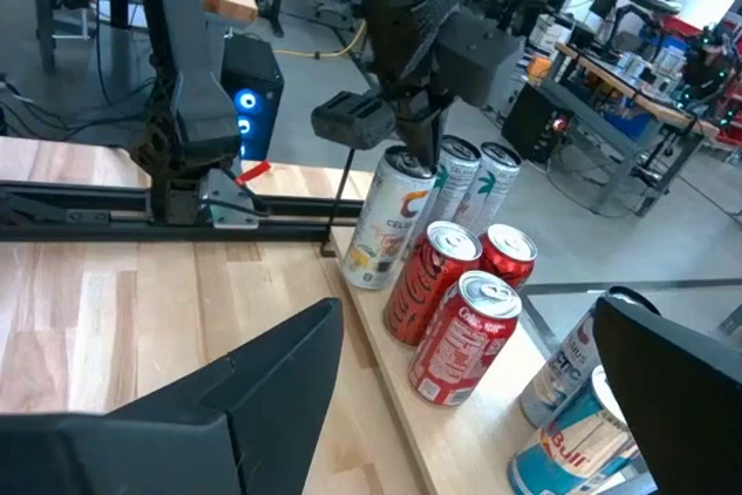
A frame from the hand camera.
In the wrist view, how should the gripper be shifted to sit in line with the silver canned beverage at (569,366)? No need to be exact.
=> right: 11 centimeters, then down: 19 centimeters
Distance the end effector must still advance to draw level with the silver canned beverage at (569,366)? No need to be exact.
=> 24 centimeters
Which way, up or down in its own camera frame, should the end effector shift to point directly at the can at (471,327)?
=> down
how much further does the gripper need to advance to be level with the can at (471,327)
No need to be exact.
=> 21 centimeters
